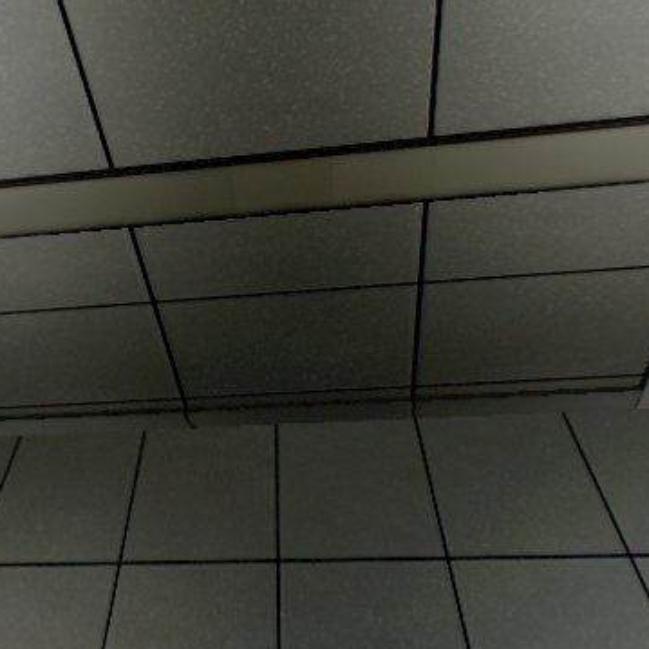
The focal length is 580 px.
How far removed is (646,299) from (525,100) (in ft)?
2.71

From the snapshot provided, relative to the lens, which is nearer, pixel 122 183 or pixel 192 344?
pixel 122 183

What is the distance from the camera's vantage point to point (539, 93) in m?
1.37

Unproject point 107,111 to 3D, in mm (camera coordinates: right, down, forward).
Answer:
(-529, -519, 1290)

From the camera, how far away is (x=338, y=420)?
2.24m

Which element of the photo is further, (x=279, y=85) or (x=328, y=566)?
(x=328, y=566)

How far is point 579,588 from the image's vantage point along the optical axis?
1.88 m

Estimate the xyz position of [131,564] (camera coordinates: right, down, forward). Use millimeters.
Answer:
(-620, 740, 1903)

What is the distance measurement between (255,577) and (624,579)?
103 centimetres

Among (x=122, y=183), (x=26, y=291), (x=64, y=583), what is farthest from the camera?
(x=64, y=583)

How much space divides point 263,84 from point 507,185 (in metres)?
0.66

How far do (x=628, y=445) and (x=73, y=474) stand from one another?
189 cm

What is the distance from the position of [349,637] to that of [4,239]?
1.47m

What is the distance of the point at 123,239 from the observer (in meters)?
1.58

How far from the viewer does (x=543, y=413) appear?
225cm

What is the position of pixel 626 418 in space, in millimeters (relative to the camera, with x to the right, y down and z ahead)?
(1002, 289, 2235)

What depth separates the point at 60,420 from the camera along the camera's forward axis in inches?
85.0

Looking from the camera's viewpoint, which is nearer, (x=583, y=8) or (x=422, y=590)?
(x=583, y=8)

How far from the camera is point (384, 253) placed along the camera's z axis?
5.55 feet

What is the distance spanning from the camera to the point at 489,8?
1.21m

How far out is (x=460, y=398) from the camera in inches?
85.7

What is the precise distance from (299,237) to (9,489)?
1.43 m

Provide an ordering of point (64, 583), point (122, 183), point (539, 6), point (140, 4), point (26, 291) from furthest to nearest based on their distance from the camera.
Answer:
point (64, 583) → point (26, 291) → point (122, 183) → point (539, 6) → point (140, 4)
